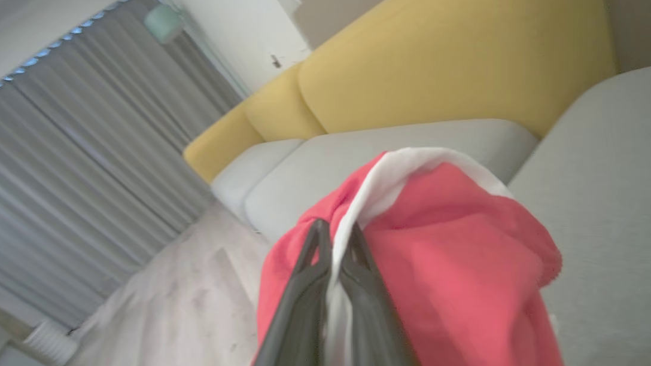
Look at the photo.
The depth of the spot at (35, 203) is 273 centimeters.
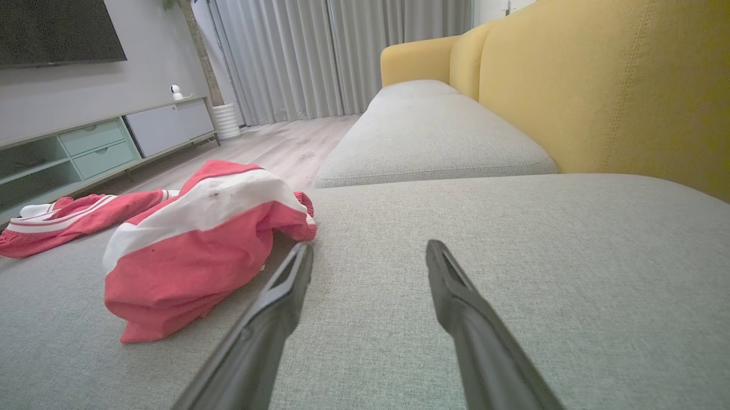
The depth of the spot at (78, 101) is 191 centimeters.
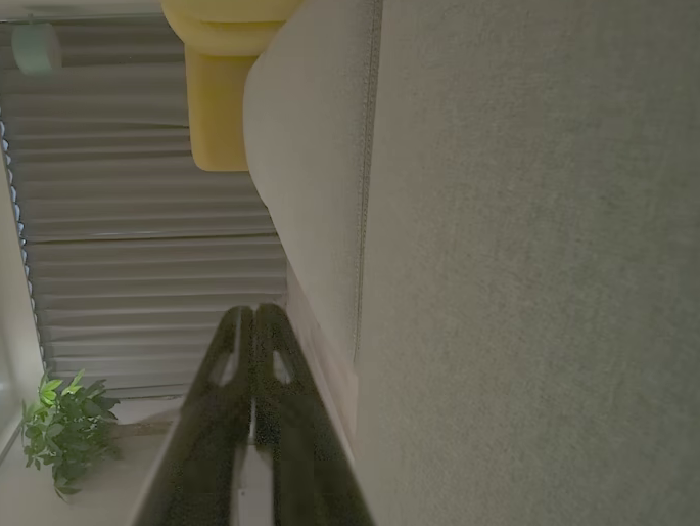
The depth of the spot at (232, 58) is 260 centimeters.
